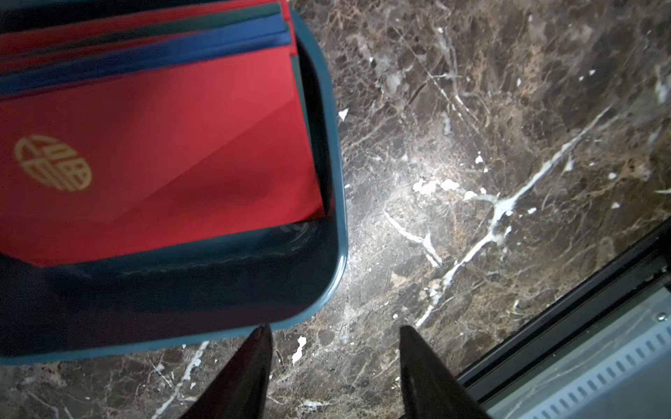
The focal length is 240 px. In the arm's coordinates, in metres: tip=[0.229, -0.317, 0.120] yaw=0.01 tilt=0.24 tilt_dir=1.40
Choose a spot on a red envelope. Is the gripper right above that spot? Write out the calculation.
Red envelope: at (145, 160)
Spot straight below the gripper: (326, 277)
Gap right in the image: about -0.086 m
Gap up in the image: about 0.064 m
Image right, in the arm's axes = (cos(yaw), sin(yaw)) = (cos(0.01), sin(0.01)) = (1.000, 0.010)
Image up, in the arm's axes = (-sin(yaw), cos(yaw)) = (-0.010, 1.000)
Move = gap right * image right + gap up * image up = -0.086 * (1.000, 0.010) + 0.064 * (-0.010, 1.000) = (-0.087, 0.063) m
New position = tip + move = (0.229, -0.317) + (-0.087, 0.063) = (0.142, -0.254) m
Distance to move = sqrt((-0.087)^2 + 0.063^2) = 0.107 m
Lined up (within 0.02 m)? 0.107 >= 0.02, so no
